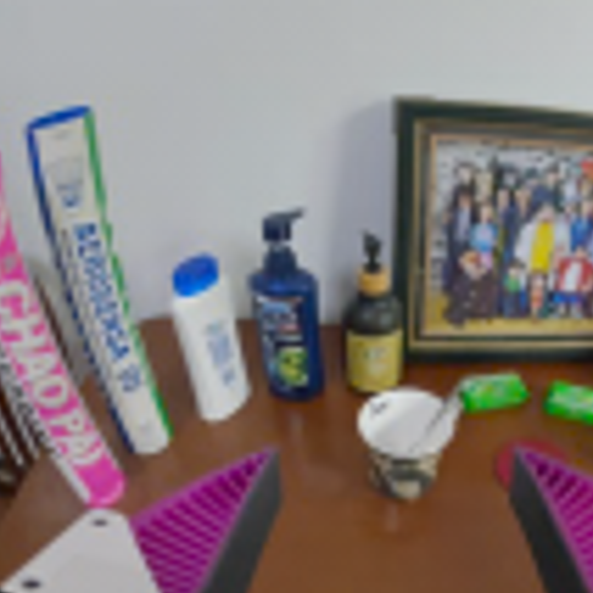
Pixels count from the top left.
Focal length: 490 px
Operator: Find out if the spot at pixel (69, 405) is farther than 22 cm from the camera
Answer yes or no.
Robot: yes
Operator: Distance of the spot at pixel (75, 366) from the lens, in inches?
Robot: roughly 35 in
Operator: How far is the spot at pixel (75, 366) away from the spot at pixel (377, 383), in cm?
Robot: roughly 61 cm
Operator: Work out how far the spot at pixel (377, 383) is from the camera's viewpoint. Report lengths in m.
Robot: roughly 0.60 m
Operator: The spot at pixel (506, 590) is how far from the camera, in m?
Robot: roughly 0.37 m
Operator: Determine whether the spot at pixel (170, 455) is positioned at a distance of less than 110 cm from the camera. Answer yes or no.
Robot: yes
